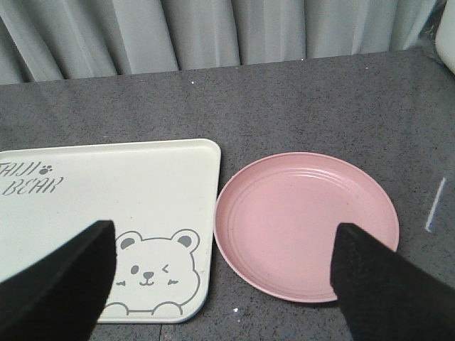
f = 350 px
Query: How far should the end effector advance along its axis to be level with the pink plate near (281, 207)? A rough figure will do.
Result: approximately 28 centimetres
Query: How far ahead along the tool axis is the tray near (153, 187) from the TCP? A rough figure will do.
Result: approximately 34 centimetres
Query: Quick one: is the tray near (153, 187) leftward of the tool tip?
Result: yes
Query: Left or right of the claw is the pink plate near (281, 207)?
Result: right
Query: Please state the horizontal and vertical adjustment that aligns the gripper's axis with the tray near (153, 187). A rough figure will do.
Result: 10 centimetres to the left, then 14 centimetres down
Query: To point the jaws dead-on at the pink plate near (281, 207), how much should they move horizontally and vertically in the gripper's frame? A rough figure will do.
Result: 7 centimetres to the right, then 14 centimetres down
